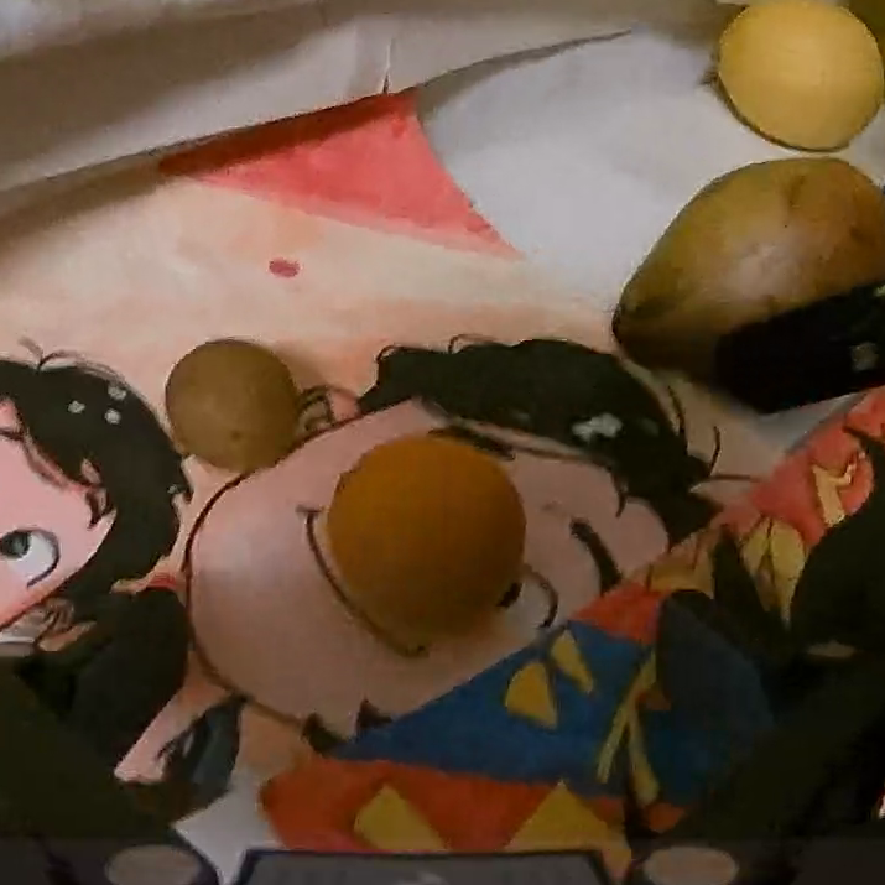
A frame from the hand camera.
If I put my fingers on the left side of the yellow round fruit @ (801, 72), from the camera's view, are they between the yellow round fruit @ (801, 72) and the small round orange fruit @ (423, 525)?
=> yes
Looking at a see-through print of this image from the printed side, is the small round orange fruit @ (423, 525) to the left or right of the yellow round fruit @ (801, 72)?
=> left
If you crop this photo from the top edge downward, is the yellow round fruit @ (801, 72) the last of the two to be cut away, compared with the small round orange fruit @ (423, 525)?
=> no
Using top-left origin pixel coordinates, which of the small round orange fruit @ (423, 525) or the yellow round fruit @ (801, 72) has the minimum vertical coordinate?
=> the yellow round fruit
